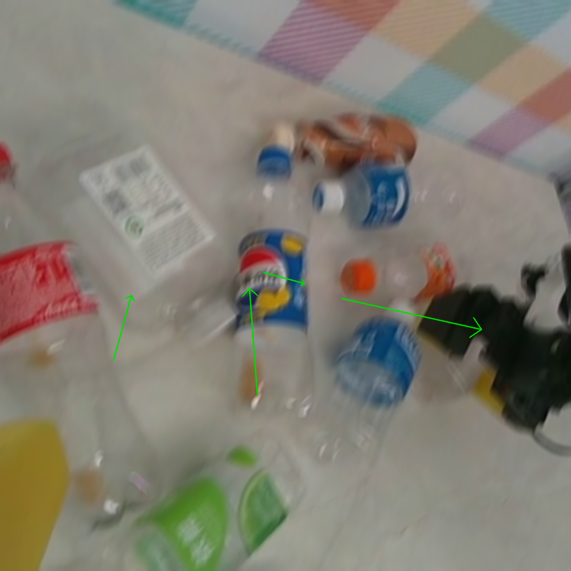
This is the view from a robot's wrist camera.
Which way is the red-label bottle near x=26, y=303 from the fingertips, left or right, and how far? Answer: left 18.3 cm
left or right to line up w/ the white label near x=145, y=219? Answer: left
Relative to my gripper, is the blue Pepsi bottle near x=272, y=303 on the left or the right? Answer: left
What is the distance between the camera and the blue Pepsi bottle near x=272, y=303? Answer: approximately 43.5 cm
